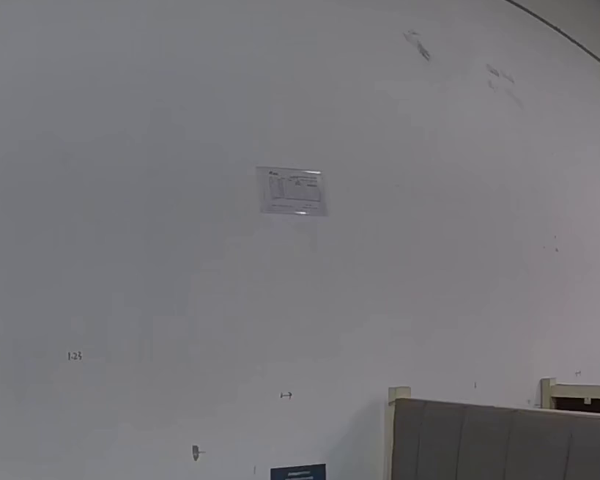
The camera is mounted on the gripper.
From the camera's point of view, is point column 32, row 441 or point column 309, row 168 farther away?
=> point column 309, row 168
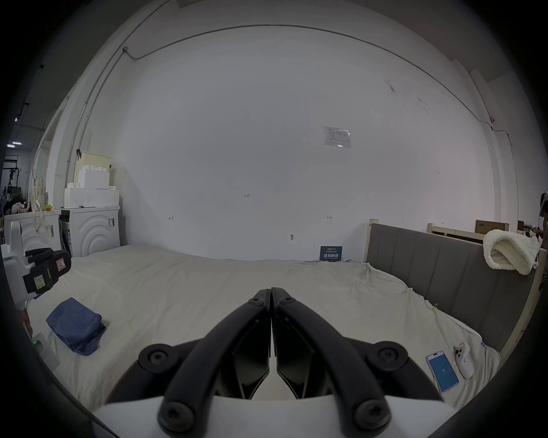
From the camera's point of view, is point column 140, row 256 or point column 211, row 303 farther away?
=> point column 140, row 256
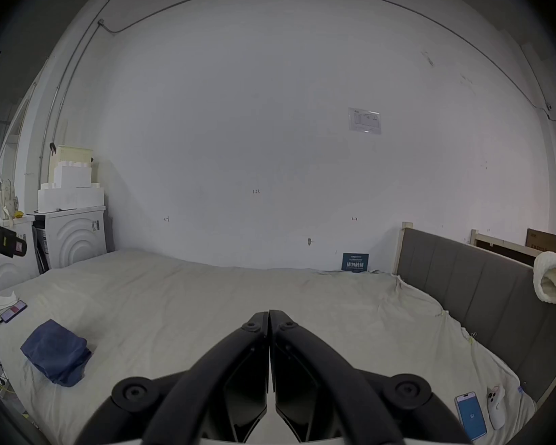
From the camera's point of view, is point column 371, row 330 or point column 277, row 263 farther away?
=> point column 277, row 263
